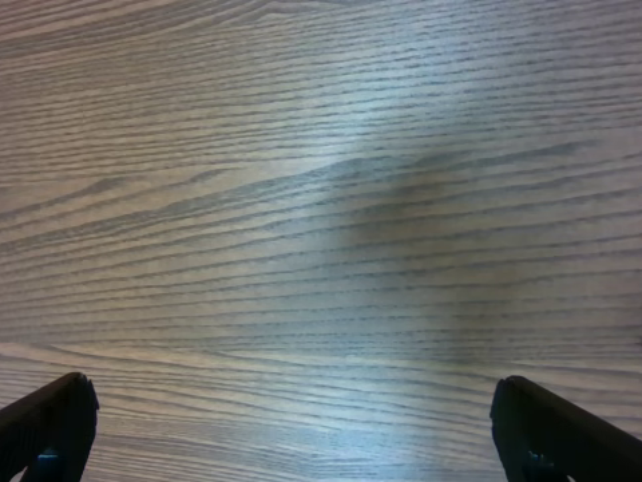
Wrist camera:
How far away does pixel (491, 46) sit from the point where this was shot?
Approximately 220mm.

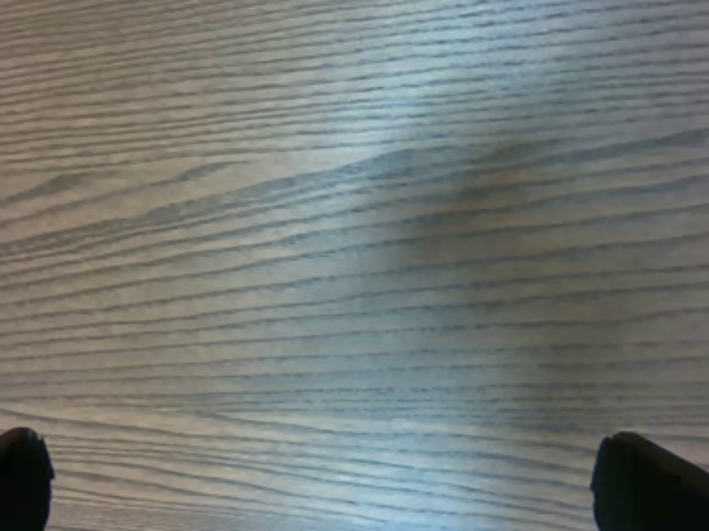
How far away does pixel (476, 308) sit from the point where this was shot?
Approximately 256mm.

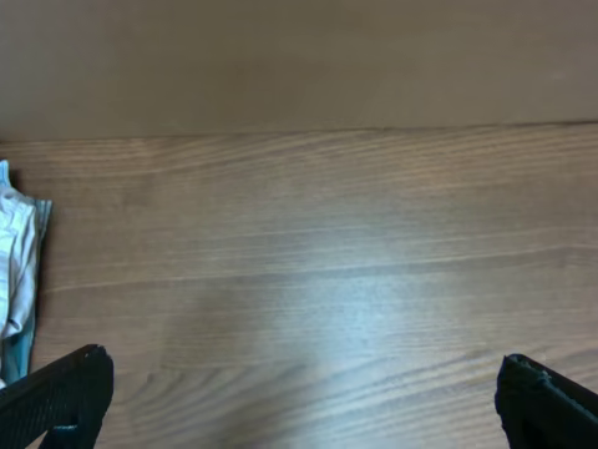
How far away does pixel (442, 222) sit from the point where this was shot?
Approximately 447mm.

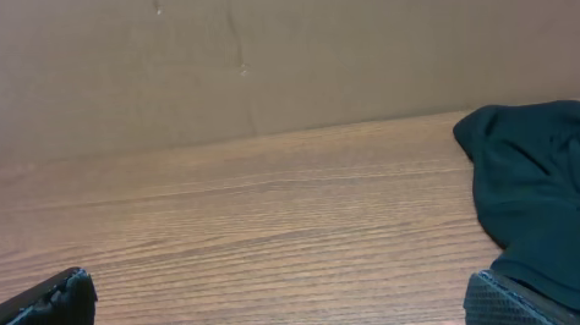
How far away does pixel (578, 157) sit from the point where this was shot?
Approximately 418mm.

